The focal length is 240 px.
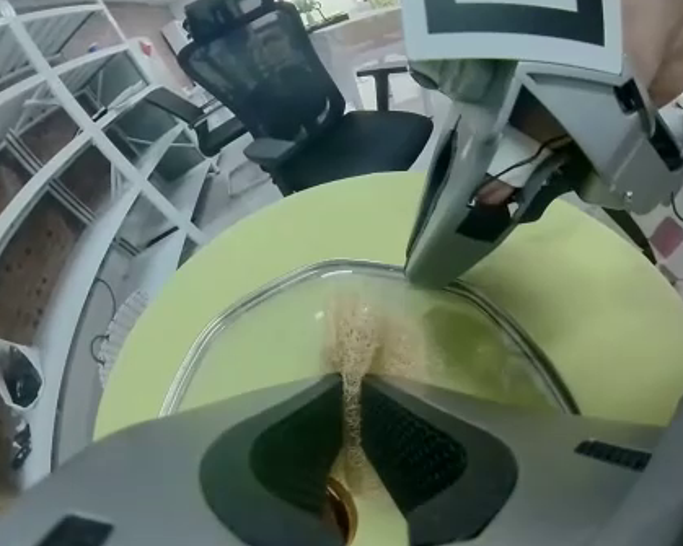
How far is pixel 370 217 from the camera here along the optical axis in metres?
0.23

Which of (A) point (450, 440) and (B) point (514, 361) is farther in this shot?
(B) point (514, 361)

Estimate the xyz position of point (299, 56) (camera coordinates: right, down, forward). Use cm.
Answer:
(-17.6, -87.1, 77.6)

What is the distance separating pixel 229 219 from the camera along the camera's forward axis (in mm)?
1755

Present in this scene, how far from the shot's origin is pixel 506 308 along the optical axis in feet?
0.49

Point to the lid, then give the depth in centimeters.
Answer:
[493, 346], 14.1 centimeters

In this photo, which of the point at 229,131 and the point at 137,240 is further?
the point at 137,240

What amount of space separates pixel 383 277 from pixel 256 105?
95.2cm

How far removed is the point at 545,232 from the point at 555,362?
105mm

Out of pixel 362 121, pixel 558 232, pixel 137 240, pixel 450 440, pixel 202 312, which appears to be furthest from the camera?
pixel 137 240

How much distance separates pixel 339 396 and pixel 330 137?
1016 millimetres

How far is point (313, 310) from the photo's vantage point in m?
0.20

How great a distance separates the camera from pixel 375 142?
793 millimetres

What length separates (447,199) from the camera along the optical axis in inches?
4.04

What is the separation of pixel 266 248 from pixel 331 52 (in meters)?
1.47

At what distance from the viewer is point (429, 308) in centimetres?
16.8

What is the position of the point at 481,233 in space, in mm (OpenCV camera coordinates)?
(64, -17, 103)

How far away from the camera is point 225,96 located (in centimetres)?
73.0
